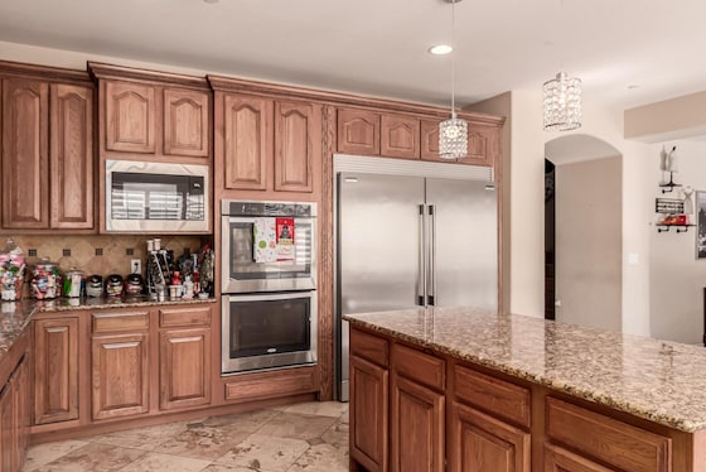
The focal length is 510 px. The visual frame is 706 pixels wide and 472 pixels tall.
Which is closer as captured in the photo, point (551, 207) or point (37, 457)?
point (37, 457)

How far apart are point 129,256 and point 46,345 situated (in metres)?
0.95

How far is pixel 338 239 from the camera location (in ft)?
13.1

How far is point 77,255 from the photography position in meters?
3.78

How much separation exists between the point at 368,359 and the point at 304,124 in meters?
2.08

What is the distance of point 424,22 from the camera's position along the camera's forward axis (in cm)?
322

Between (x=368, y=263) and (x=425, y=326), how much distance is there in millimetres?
1653

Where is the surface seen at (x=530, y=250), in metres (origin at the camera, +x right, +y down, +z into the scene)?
(1.70, 0.14, 4.88)

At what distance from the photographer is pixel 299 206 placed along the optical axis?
3.90 meters

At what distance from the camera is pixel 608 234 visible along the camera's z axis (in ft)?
18.5

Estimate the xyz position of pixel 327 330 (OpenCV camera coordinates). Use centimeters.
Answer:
(-20, 74, 400)

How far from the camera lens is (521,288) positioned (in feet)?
15.8

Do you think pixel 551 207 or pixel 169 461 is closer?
pixel 169 461

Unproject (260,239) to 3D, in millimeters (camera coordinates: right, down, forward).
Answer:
(-684, 24, 3748)

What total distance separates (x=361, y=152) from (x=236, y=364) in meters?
1.92

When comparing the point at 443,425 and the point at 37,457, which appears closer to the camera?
the point at 443,425

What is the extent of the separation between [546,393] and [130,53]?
3.61m

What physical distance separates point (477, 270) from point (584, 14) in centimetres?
218

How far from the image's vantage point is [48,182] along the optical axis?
343 cm

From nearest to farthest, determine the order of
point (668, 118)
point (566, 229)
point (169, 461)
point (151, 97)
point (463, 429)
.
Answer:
point (463, 429) < point (169, 461) < point (151, 97) < point (668, 118) < point (566, 229)

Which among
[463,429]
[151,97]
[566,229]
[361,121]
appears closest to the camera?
[463,429]

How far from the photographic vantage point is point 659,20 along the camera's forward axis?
127 inches

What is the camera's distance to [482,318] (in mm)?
2671
